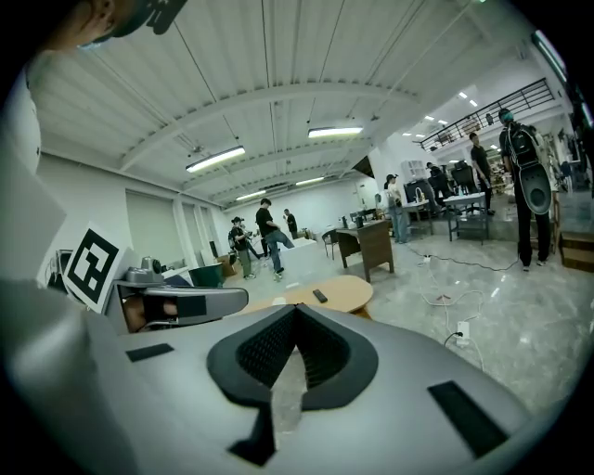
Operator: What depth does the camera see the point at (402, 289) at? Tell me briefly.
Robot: Approximately 1.29 meters.
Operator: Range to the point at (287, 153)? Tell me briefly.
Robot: About 3.28 meters from the camera.
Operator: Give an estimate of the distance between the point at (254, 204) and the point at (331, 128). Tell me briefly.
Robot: About 3.69 meters.
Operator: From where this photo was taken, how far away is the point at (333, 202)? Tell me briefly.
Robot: Estimated at 5.08 meters.
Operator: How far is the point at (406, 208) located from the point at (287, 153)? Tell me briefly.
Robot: Approximately 3.19 meters.
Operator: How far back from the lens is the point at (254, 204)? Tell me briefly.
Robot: Depth: 5.07 meters.
